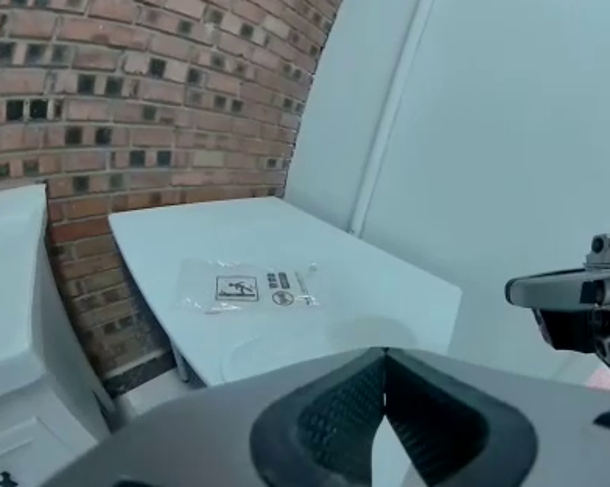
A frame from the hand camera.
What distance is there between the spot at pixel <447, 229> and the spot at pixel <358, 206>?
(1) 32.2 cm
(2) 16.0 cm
(1) 32.2 cm
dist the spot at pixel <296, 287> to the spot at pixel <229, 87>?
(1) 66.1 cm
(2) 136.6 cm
(1) 66.1 cm
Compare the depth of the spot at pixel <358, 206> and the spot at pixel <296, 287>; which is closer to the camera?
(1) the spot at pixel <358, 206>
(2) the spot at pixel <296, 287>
(2) the spot at pixel <296, 287>
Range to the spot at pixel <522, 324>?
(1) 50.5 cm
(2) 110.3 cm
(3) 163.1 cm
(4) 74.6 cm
(1) 50.5 cm
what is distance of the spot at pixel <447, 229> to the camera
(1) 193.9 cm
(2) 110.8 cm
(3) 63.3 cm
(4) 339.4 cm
(3) 63.3 cm
